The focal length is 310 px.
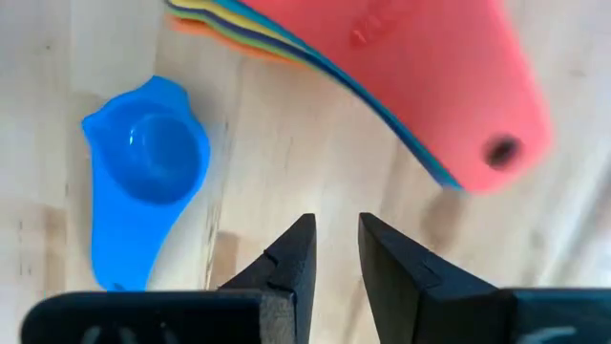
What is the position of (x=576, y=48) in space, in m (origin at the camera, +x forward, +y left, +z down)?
(0.132, -0.113, -0.054)

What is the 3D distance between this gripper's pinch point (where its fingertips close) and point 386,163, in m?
0.06

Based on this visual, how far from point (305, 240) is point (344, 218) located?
8.2 centimetres

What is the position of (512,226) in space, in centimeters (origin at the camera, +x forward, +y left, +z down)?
(15.5, -10.0, 2.7)

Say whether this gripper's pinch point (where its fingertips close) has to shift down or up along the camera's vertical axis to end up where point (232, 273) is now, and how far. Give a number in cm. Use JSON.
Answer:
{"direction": "down", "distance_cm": 3.9}

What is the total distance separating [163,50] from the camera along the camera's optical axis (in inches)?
5.86

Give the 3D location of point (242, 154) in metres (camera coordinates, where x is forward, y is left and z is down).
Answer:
(0.159, 0.035, -0.010)

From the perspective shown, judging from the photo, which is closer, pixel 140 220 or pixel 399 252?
pixel 399 252

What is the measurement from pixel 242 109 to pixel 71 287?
0.16 metres

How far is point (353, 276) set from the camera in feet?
0.56

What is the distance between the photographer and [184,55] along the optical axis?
149mm

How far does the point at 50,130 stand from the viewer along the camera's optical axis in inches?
6.48

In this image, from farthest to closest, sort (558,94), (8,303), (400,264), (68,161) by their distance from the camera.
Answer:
1. (8,303)
2. (68,161)
3. (558,94)
4. (400,264)

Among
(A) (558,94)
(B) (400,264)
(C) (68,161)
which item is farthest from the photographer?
(C) (68,161)

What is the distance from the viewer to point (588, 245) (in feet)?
0.50

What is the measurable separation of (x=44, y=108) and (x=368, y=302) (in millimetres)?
202

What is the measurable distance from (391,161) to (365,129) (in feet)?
0.07

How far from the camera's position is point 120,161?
0.15 m

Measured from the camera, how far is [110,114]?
0.448 feet

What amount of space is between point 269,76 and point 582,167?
15.3 centimetres

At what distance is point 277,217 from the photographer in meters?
0.17

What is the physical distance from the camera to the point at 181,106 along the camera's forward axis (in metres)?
0.13

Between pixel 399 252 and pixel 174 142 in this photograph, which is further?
pixel 174 142

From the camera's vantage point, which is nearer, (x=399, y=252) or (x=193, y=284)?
(x=399, y=252)

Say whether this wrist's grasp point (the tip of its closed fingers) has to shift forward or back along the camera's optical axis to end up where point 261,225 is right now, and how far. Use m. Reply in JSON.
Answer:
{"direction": "forward", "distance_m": 0.058}

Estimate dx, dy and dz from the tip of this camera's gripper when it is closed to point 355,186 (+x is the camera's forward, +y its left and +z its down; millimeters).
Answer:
(48, -11, -12)

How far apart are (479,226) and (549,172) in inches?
1.59
